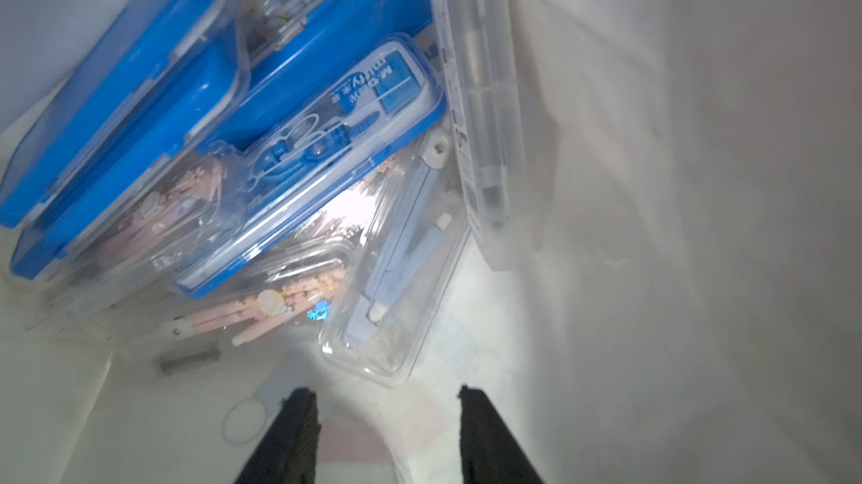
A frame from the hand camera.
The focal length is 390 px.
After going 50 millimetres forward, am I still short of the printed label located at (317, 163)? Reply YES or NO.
YES.
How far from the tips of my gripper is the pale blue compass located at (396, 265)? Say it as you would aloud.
One hundred millimetres.
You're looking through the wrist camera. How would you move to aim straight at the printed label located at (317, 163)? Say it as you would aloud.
Thirty-three millimetres to the left, nineteen millimetres up.
